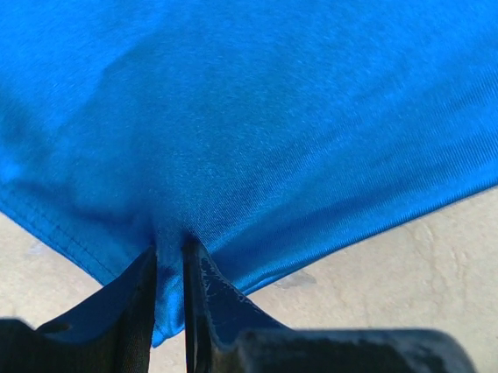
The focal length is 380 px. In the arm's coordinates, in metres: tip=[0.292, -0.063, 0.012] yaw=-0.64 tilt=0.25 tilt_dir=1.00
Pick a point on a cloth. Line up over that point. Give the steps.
Cloth: at (262, 113)
Going straight down, the gripper lands at: (175, 251)
Gap right in the picture: about 0.028 m
Gap up in the picture: about 0.058 m
Picture right, in the arm's axes = (cos(yaw), sin(yaw)) = (cos(-0.64), sin(-0.64)) = (0.802, -0.597)
Picture up, in the arm's axes = (-sin(yaw), cos(yaw)) = (0.597, 0.802)
Move = gap right * picture right + gap up * picture up = 0.028 * (0.802, -0.597) + 0.058 * (0.597, 0.802) = (0.057, 0.030) m
New position = tip + move = (0.292, -0.063) + (0.057, 0.030) = (0.349, -0.033) m
Length of the move = sqrt(0.057^2 + 0.030^2) = 0.064 m
Already lined up (within 0.02 m)? 0.064 >= 0.02, so no
